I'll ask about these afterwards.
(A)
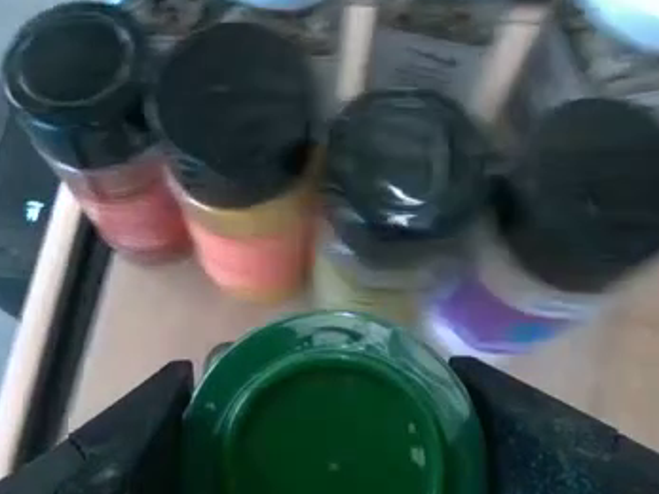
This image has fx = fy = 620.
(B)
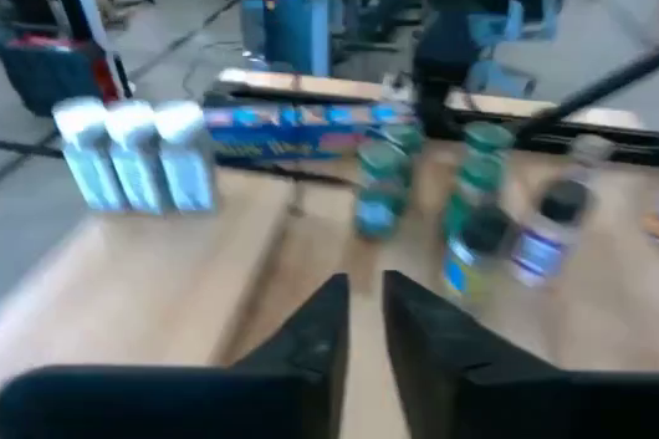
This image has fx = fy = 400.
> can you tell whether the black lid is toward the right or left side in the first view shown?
Left
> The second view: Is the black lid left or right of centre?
Right
